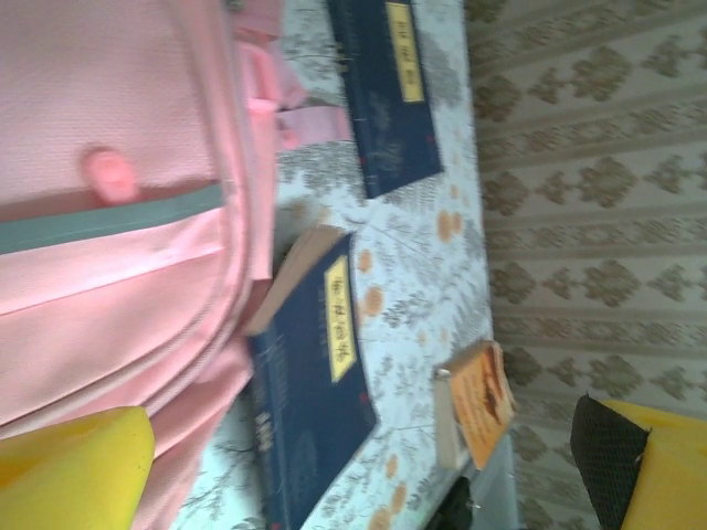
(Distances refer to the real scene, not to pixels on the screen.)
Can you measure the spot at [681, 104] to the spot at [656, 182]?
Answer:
9.4 centimeters
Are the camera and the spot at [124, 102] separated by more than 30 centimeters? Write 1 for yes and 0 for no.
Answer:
0
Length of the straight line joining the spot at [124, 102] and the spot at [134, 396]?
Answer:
10.8 centimeters
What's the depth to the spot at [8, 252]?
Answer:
12.5 centimeters
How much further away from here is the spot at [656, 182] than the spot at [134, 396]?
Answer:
38.3 centimeters
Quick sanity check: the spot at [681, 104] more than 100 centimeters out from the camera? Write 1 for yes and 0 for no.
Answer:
0
